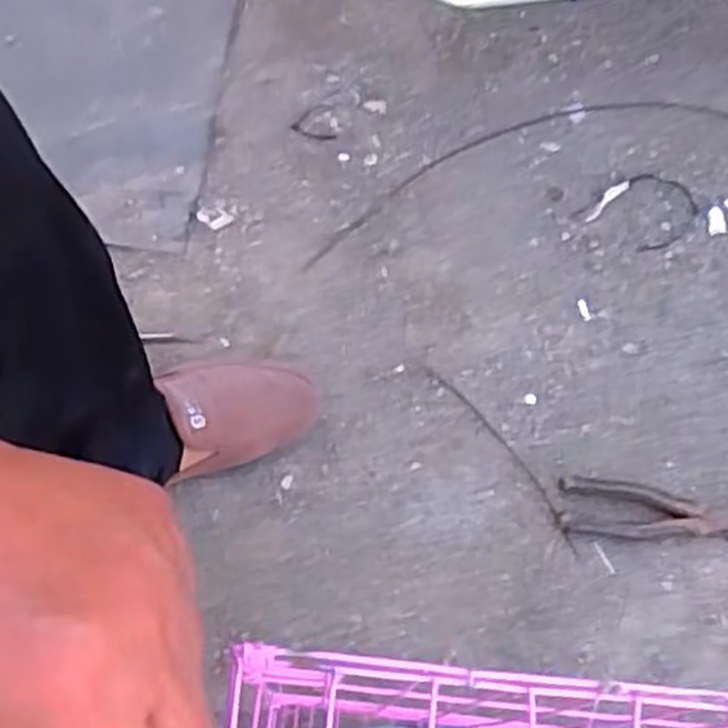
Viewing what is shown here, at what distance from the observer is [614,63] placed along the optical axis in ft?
3.12

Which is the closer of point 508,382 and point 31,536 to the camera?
point 31,536

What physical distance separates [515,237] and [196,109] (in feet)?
1.13

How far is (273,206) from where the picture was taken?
908 millimetres

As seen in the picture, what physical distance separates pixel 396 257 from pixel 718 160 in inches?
12.28

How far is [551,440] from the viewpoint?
789mm

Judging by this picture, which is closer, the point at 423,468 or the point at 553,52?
the point at 423,468

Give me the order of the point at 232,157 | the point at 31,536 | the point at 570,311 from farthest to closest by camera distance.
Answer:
the point at 232,157 > the point at 570,311 > the point at 31,536

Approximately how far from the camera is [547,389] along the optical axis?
0.81 metres

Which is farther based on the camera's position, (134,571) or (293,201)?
(293,201)

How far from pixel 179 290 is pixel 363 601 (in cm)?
34.4

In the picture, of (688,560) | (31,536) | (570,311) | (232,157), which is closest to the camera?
(31,536)

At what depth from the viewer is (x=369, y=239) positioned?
880mm

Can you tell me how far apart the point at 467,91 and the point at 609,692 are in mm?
758

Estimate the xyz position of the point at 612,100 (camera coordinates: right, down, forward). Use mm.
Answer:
(237, -248, 938)

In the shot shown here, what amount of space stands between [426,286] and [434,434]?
0.15 m

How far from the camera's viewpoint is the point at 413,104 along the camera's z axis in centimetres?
93.8

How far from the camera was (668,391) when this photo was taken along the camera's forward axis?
810mm

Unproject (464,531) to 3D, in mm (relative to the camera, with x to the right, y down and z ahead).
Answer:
(84, 143, 756)

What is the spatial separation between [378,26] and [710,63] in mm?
327

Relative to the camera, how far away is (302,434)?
77.5 cm

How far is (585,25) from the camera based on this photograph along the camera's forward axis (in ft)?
3.19

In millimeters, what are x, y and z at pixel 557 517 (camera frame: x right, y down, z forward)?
(159, 129, 752)
